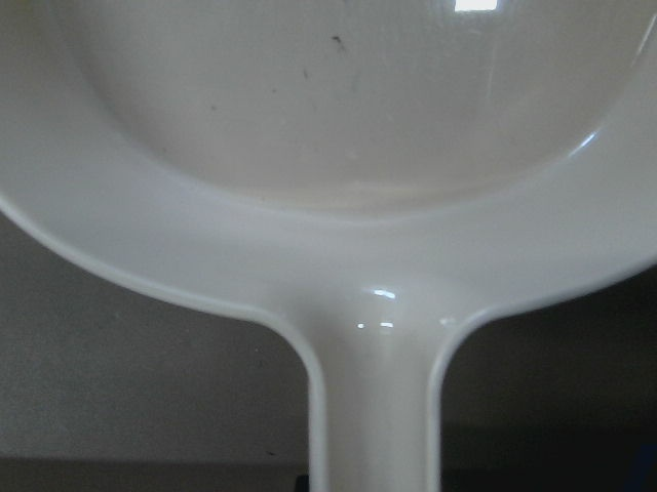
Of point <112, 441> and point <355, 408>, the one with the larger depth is point <112, 441>.
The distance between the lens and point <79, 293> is 7.8 inches.
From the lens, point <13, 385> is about 8.5 inches away.
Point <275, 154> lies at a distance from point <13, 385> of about 6.5 inches.
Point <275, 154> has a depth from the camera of 6.6 inches.
